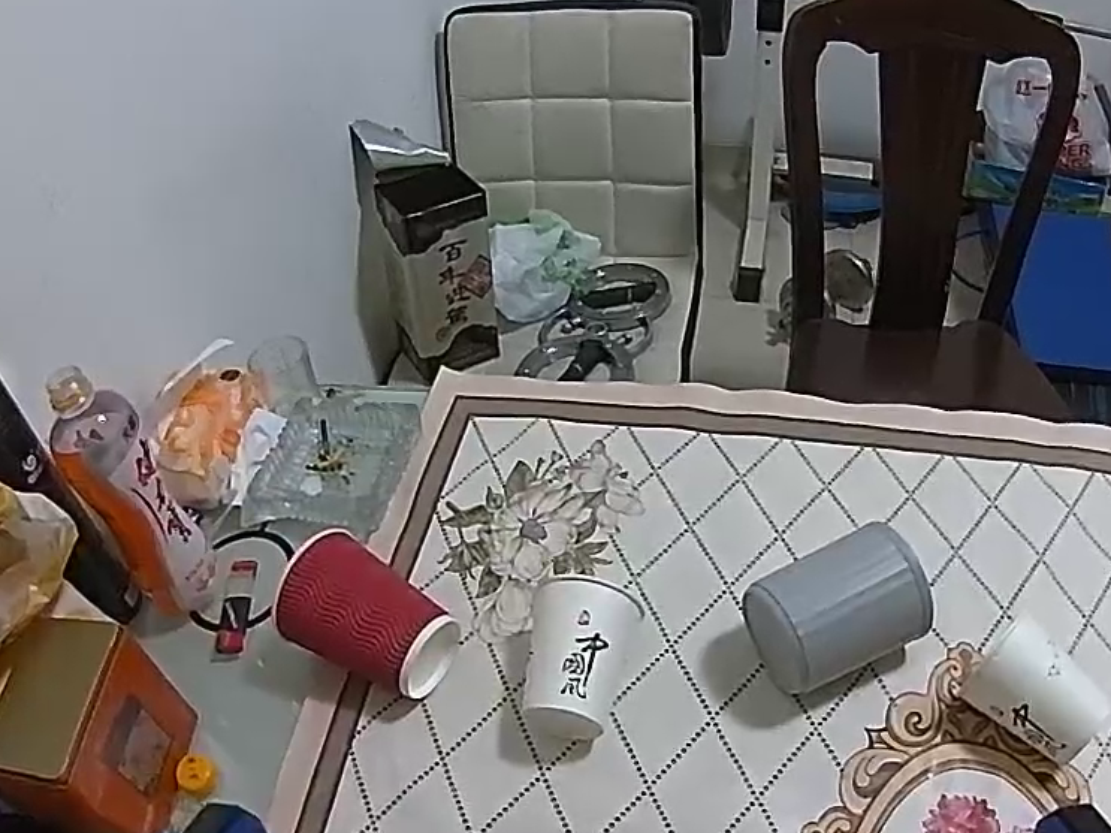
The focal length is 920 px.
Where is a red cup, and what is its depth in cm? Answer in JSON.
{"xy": [341, 603], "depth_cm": 57.5}
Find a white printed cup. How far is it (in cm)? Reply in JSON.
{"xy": [582, 624], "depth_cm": 56.9}
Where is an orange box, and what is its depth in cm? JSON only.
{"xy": [84, 739], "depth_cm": 46.6}
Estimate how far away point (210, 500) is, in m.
0.70
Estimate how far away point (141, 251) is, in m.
0.71
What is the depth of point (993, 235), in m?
1.81
